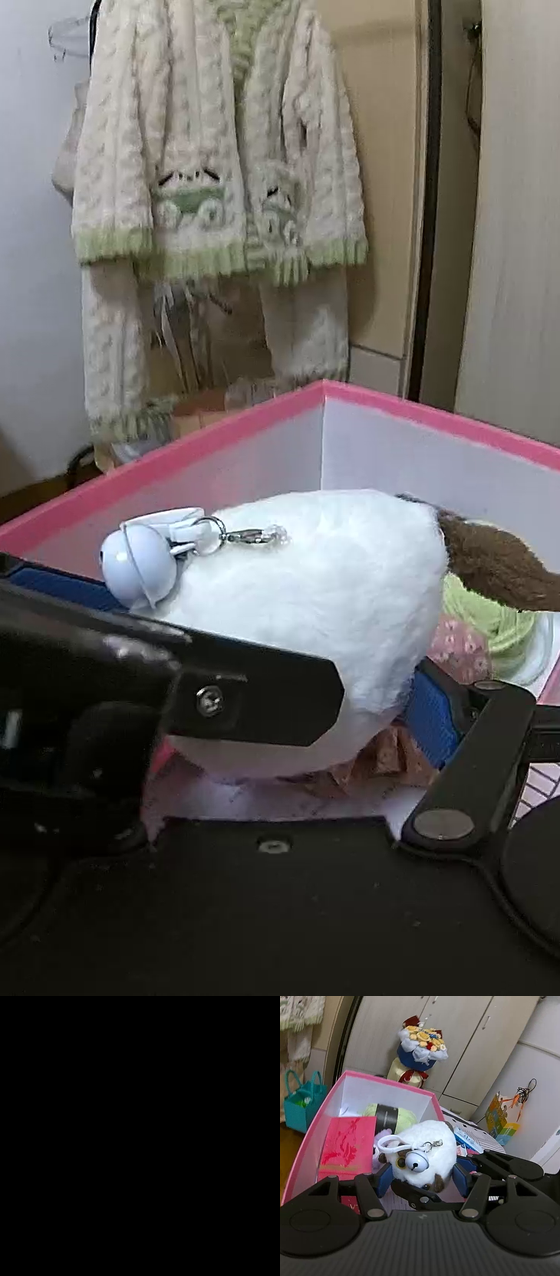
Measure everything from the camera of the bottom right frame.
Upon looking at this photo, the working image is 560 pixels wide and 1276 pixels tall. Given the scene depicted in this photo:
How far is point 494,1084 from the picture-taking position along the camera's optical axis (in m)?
1.121

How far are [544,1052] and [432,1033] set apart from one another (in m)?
0.718

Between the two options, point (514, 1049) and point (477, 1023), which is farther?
point (514, 1049)

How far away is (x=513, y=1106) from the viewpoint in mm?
800

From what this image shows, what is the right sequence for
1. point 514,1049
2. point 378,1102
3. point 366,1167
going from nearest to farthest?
point 366,1167 → point 378,1102 → point 514,1049

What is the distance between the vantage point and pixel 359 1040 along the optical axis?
30.54 inches

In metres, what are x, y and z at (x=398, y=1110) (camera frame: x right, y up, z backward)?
(-0.042, 0.051, -0.316)

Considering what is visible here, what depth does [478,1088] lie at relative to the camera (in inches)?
44.03

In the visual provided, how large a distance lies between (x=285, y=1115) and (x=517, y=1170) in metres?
1.036

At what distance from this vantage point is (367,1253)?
0.131 ft

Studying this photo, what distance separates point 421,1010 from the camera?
705mm

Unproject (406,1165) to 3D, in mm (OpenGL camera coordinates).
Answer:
(-11, -26, -137)

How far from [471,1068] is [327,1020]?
104.4 cm

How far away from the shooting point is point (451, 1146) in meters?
0.156

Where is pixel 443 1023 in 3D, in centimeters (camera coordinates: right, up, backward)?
(13.9, 65.8, -77.7)

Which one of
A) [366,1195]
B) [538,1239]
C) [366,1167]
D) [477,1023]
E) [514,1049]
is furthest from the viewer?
[514,1049]

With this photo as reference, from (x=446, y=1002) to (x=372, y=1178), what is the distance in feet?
3.277

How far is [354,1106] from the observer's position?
1.139 feet

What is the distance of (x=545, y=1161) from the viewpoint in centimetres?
69.7

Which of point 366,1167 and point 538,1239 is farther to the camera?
point 366,1167

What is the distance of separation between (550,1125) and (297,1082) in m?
1.482

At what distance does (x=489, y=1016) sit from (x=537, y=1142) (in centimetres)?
81.6

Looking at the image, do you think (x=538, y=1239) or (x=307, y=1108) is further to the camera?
(x=307, y=1108)
